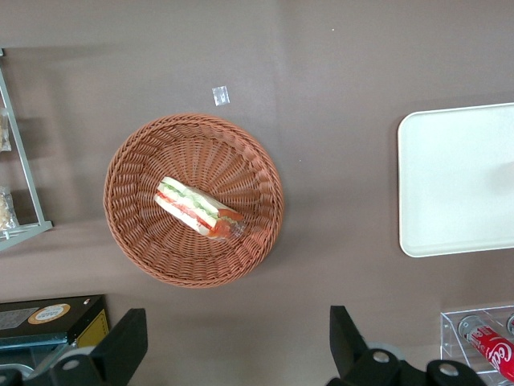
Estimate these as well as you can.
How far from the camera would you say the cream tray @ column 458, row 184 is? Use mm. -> 559 mm
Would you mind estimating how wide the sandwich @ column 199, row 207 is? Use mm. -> 52 mm
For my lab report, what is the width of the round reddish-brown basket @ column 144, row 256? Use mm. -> 293 mm
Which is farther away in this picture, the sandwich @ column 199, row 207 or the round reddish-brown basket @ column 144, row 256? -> the round reddish-brown basket
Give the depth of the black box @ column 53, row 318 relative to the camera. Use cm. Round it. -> 52 cm
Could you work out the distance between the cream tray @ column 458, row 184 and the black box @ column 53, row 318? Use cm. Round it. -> 74 cm
